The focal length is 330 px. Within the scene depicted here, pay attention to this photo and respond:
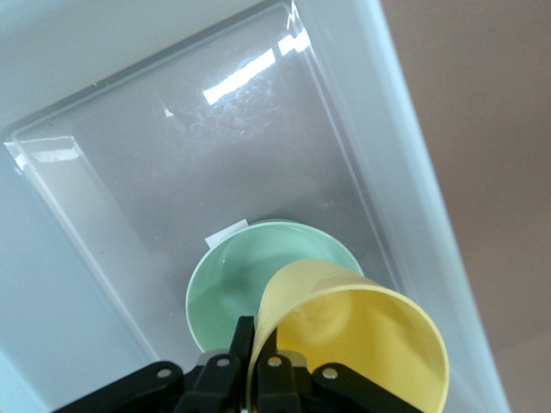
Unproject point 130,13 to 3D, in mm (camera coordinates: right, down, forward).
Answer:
(-95, -127, 212)

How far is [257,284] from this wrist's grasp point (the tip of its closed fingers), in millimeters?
100

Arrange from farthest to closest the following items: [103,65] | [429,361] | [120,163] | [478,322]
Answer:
1. [478,322]
2. [120,163]
3. [103,65]
4. [429,361]

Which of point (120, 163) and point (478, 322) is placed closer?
point (120, 163)

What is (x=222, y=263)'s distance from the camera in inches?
10.13

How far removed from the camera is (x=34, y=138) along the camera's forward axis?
231 millimetres

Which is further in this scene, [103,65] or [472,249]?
[472,249]

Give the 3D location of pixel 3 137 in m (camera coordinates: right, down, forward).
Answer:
(-0.190, -0.050, 0.229)

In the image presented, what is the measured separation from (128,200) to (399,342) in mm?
203

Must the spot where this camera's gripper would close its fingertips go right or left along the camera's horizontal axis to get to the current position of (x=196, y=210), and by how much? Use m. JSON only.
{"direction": "left", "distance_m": 0.051}

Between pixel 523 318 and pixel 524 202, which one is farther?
pixel 523 318

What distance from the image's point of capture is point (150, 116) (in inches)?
9.07

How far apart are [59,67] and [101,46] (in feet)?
0.104

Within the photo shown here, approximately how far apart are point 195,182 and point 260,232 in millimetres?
61

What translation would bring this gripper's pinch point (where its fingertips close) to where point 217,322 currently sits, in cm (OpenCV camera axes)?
(-3.4, 1.9, 7.8)

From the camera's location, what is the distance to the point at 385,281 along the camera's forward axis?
0.273m

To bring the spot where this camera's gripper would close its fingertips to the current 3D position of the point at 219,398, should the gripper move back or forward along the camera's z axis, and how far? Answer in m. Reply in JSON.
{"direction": "back", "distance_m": 0.073}

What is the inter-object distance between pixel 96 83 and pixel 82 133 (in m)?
0.036

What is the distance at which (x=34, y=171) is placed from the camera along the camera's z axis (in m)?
0.238

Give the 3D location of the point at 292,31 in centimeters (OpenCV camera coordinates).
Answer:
(0.9, -11.8, 21.8)

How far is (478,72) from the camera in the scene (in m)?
0.233

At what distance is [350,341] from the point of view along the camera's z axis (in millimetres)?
199

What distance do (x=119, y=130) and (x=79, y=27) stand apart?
0.221ft

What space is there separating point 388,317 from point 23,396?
0.322 m

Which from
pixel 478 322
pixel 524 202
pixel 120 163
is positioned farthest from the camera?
pixel 478 322

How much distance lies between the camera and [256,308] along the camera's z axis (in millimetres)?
268

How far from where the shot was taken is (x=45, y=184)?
0.240 metres
